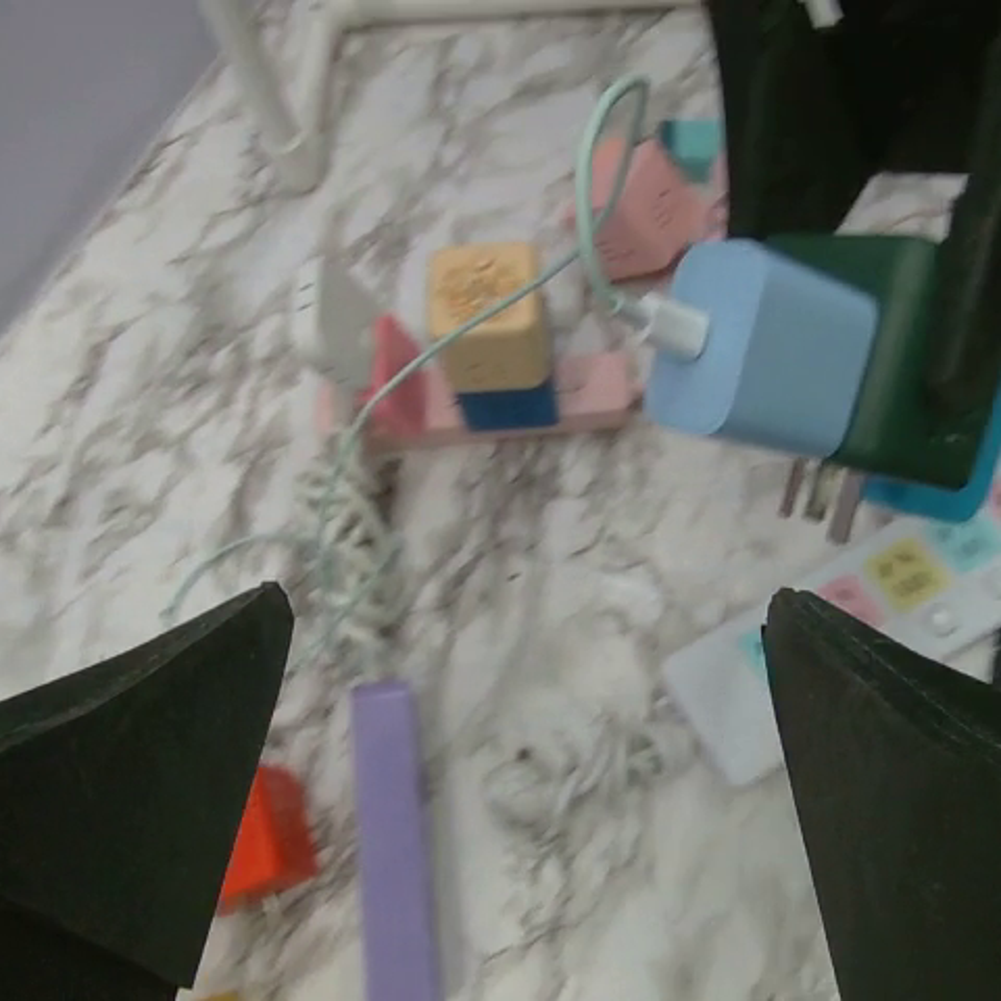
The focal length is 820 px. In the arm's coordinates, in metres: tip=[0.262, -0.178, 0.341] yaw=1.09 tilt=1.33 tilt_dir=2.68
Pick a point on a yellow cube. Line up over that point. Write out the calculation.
Yellow cube: at (505, 353)
Spot straight below the gripper: (602, 811)
Offset right in the picture ≈ -0.039 m
Offset up in the picture ≈ 0.206 m
Picture right, in the arm's axes = (cos(yaw), sin(yaw)) = (cos(1.09), sin(1.09)) = (0.462, 0.887)
Picture up, in the arm's axes = (-sin(yaw), cos(yaw)) = (-0.887, 0.462)
Move = offset right * picture right + offset up * picture up = -0.039 * (0.462, 0.887) + 0.206 * (-0.887, 0.462) = (-0.201, 0.061) m
New position = tip + move = (0.262, -0.178) + (-0.201, 0.061) = (0.061, -0.117) m
Length of the move = sqrt((-0.201)^2 + 0.061^2) = 0.210 m
Lined up before the move (within 0.02 m)? 0.210 >= 0.02, so no
